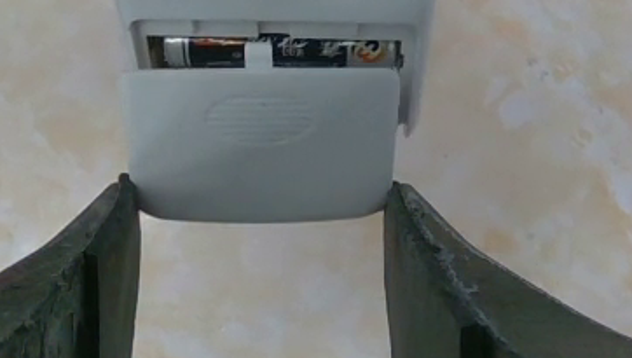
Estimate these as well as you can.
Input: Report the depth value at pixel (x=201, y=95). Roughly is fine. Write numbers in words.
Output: five inches
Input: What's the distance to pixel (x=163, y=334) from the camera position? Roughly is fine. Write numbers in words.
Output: twelve inches
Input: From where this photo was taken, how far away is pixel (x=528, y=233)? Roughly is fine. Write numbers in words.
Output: thirteen inches
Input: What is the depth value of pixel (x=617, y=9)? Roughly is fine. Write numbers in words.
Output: thirteen inches
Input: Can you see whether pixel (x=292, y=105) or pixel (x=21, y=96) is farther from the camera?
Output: pixel (x=21, y=96)
